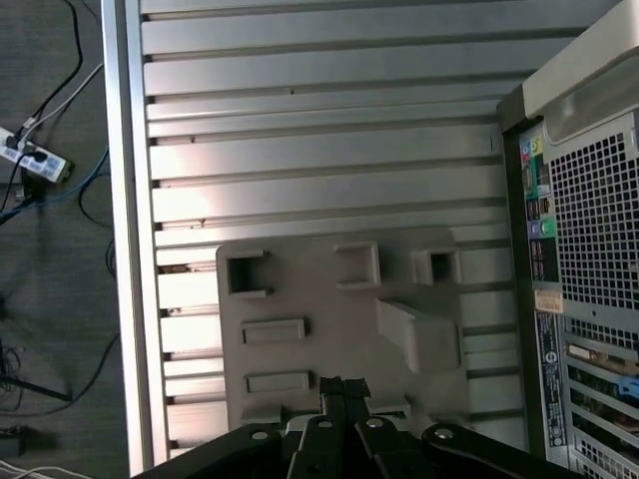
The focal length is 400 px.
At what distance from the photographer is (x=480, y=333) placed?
36.7cm

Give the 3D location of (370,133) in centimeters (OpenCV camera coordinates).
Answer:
(5.0, -10.5, 36.9)

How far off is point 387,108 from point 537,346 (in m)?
0.255

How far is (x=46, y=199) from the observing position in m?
1.173

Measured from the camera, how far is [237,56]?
1.213 feet

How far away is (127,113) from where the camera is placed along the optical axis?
365 mm

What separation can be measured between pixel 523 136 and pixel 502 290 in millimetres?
140

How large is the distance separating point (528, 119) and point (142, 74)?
343mm

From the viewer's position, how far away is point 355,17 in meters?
0.373

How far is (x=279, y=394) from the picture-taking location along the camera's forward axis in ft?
1.118

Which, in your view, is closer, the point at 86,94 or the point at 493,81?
the point at 493,81

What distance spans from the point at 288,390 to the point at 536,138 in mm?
299

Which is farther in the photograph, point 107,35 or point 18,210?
point 18,210

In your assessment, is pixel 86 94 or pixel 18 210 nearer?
pixel 18 210

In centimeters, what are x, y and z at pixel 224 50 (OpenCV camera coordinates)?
(-8.8, -18.4, 37.0)

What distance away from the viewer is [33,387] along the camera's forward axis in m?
1.094

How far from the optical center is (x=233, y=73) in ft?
1.210
